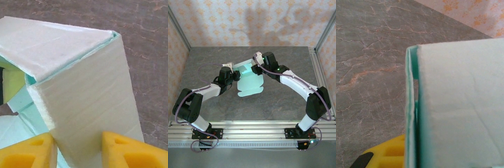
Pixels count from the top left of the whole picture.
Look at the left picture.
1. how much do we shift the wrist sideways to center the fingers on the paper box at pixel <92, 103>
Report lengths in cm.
Right: 0.5 cm
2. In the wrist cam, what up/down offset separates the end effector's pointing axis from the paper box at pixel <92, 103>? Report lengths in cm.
Up: 2.0 cm
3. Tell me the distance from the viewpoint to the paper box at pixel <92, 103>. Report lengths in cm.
8.6 cm
